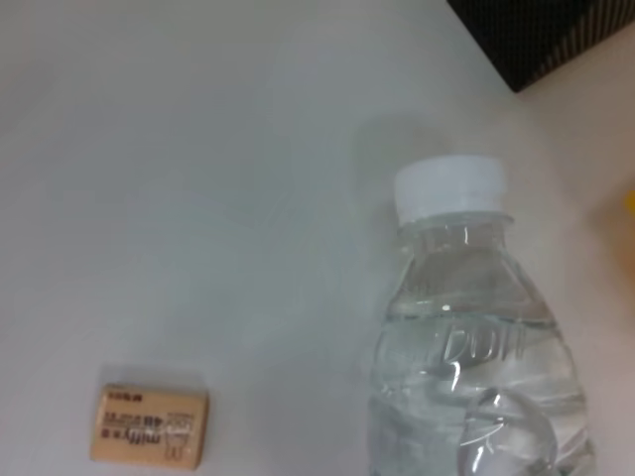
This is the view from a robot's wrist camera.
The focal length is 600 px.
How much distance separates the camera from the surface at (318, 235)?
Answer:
The surface at (318, 235) sits about 0.202 meters away.
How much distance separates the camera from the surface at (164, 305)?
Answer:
The surface at (164, 305) sits about 0.197 meters away.
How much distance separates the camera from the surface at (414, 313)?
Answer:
The surface at (414, 313) sits about 0.191 meters away.
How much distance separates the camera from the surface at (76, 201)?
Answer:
The surface at (76, 201) sits about 0.202 meters away.
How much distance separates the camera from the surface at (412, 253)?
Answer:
The surface at (412, 253) sits about 0.200 meters away.
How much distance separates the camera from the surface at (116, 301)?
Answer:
The surface at (116, 301) sits about 0.197 meters away.
